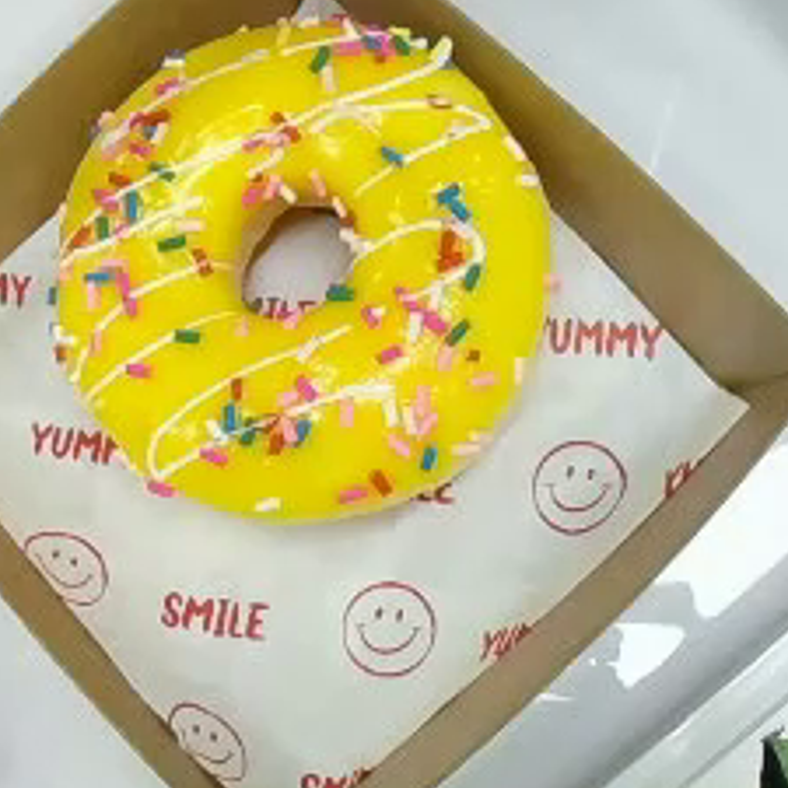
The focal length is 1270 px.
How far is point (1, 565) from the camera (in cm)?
22.7
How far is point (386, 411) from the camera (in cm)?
21.1
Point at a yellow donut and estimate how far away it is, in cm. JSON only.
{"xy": [348, 404], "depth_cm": 21.2}
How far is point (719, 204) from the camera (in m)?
0.238
